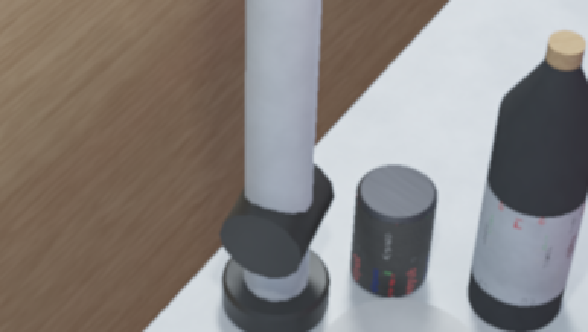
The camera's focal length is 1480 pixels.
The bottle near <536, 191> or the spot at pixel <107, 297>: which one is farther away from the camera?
the spot at pixel <107, 297>
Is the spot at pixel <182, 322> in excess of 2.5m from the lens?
no
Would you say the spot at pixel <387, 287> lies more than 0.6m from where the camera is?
yes
